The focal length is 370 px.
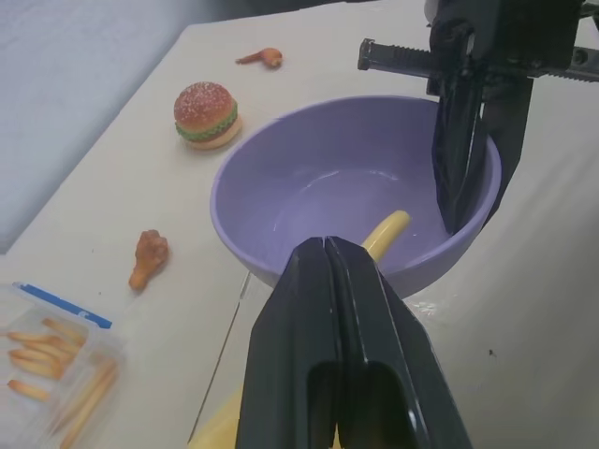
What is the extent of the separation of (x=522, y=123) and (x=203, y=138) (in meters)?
0.421

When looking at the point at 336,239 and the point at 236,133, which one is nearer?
the point at 336,239

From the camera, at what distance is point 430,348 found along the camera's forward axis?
62mm

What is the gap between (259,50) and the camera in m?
0.656

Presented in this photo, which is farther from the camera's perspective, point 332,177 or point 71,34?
point 71,34

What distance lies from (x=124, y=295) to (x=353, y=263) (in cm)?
37.6

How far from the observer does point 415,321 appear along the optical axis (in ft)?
0.216

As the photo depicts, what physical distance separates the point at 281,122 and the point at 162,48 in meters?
0.700

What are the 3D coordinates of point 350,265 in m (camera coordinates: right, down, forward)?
(0.010, 0.008, 0.073)

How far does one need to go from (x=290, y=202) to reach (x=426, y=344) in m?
0.162

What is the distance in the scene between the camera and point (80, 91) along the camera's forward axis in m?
0.617

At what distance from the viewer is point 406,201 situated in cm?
19.5

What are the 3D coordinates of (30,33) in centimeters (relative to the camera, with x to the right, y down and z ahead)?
(-39.1, -28.1, 53.5)

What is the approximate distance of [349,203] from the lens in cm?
20.9

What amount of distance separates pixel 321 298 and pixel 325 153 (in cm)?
16.8

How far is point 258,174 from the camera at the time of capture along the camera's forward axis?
210 millimetres

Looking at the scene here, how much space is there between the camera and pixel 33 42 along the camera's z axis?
540 millimetres

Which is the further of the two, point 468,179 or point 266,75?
point 266,75

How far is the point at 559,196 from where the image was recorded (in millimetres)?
349

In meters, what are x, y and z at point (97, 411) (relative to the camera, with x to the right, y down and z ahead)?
(-0.175, 0.163, 0.319)

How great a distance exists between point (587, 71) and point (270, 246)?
16.1 cm

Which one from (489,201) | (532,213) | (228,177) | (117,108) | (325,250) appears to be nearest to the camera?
(325,250)

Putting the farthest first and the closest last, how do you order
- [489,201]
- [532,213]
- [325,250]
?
[532,213] > [489,201] > [325,250]
